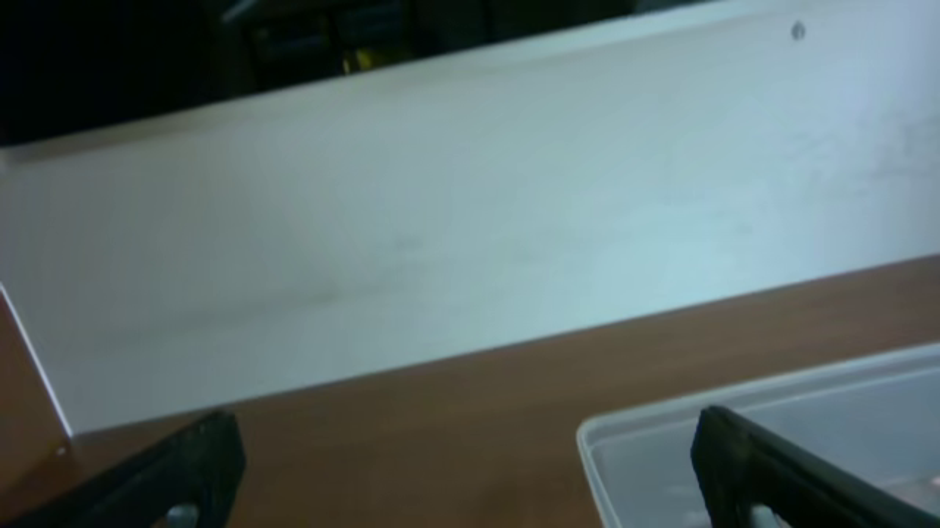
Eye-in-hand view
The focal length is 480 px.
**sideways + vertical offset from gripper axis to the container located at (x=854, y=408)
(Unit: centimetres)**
Move 26.0 centimeters to the right and 15.6 centimeters down.

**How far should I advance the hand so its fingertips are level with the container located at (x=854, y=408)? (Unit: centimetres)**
Approximately 17.4 centimeters.

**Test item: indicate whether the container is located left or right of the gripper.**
Right, I think.

